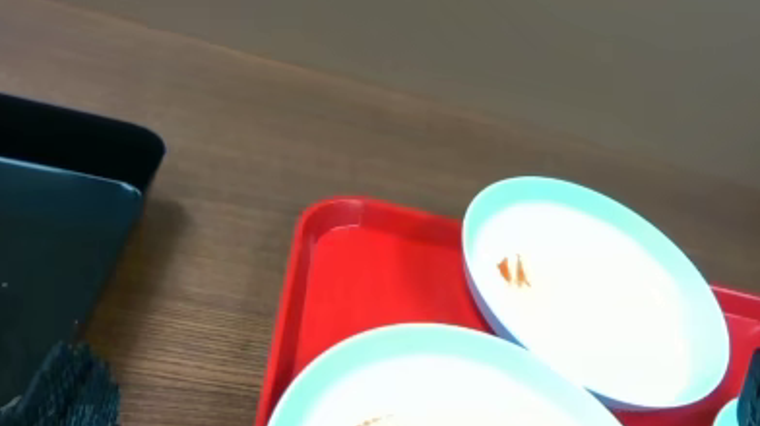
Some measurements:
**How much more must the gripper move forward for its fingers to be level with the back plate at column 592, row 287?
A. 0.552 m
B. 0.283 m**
B

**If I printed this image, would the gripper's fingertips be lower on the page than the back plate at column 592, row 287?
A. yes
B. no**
A

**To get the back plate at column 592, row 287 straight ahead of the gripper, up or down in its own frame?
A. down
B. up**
A

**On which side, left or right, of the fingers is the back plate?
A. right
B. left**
A

